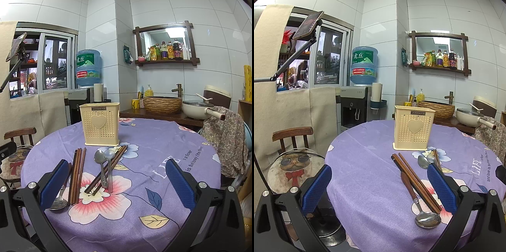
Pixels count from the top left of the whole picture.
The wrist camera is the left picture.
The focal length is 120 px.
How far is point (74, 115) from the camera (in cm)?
123.8
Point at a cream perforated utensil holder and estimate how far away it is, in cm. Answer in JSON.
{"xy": [100, 125], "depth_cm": 42.4}
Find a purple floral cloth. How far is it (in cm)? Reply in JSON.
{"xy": [155, 155], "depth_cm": 35.7}
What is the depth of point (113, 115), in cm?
40.8
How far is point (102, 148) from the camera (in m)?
0.432
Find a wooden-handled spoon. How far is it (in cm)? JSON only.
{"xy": [59, 199], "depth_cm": 17.9}
